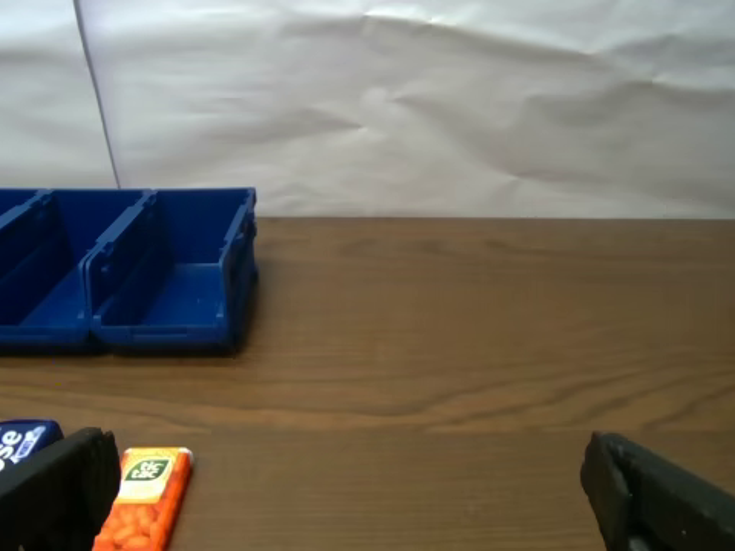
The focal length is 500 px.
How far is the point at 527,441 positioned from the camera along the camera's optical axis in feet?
1.041

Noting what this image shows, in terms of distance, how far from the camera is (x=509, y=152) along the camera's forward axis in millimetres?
573

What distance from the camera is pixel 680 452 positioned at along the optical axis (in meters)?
0.312

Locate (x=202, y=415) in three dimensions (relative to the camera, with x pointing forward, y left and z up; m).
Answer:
(0.330, 0.110, -0.093)

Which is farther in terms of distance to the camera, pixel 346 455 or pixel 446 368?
pixel 446 368

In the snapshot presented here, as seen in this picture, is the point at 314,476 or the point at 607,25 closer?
the point at 314,476

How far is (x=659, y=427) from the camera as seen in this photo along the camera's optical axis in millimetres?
329

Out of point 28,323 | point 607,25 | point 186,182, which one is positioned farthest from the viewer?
point 186,182

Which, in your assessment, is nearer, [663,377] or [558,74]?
[663,377]

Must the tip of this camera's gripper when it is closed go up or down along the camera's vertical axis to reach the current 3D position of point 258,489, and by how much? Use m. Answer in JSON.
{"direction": "down", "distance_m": 0.090}

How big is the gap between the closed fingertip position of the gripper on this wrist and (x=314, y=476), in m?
0.211

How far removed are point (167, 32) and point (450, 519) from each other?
510 mm

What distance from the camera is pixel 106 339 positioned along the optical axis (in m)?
0.354

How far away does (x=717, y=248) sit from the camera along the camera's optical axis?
1.852 ft

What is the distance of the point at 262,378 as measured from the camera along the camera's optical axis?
0.363 meters

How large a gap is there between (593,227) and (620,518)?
0.573m

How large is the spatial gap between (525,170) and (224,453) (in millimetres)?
453

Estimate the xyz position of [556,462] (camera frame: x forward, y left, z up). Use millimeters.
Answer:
(303, -114, -113)

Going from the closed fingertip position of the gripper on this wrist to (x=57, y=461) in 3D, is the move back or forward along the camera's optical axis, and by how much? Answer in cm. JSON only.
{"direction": "back", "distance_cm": 2.3}

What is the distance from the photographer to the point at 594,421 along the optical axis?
0.333 m

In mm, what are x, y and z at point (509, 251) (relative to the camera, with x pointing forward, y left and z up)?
(546, -153, 26)

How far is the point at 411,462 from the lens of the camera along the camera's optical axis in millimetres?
301

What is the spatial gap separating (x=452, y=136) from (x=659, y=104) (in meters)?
0.225

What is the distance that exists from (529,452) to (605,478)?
234 mm

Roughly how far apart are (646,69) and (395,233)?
0.315 m

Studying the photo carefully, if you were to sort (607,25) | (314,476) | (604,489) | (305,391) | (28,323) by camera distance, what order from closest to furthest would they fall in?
(604,489) → (314,476) → (305,391) → (28,323) → (607,25)

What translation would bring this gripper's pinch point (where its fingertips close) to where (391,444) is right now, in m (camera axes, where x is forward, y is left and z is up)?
(0.213, -0.017, -0.074)
